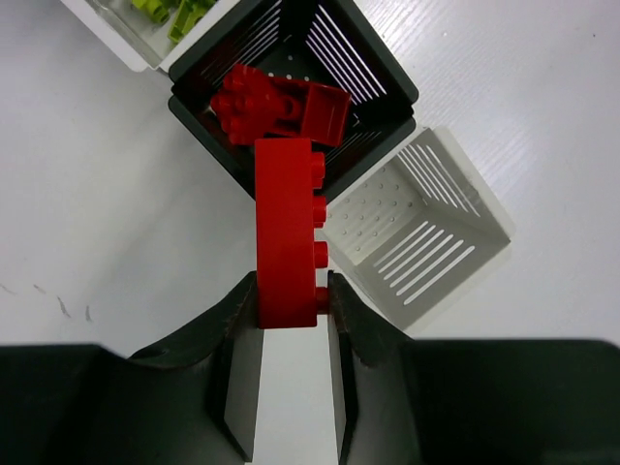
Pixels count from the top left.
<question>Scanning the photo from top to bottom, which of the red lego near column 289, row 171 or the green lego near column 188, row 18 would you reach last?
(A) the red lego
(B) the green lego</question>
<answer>(A) the red lego</answer>
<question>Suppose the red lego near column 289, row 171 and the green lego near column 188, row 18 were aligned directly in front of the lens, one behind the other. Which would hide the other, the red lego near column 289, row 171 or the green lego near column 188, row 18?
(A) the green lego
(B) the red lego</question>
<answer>(B) the red lego</answer>
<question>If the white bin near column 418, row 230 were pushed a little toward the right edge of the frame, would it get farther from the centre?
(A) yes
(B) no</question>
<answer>(A) yes</answer>
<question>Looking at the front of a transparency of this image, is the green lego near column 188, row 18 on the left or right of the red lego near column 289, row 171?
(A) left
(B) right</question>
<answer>(A) left</answer>
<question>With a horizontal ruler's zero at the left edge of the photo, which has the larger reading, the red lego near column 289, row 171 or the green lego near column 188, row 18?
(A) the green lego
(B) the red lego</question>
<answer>(B) the red lego</answer>
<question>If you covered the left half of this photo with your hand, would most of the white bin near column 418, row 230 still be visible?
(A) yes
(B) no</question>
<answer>(A) yes</answer>
